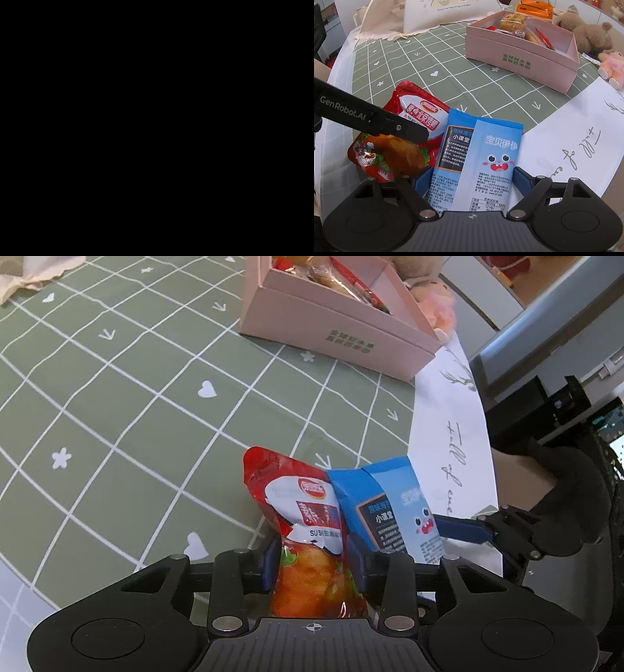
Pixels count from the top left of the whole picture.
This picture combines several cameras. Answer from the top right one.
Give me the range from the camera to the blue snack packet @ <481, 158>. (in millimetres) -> 132 millimetres.
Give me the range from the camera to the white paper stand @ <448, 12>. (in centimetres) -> 39.6 centimetres.
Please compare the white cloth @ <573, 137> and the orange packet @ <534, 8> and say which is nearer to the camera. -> The white cloth.
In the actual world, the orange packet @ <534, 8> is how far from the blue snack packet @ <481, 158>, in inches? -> 25.1 inches.
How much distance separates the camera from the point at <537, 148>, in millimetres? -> 172 millimetres.
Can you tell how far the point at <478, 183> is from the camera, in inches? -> 4.7 inches.
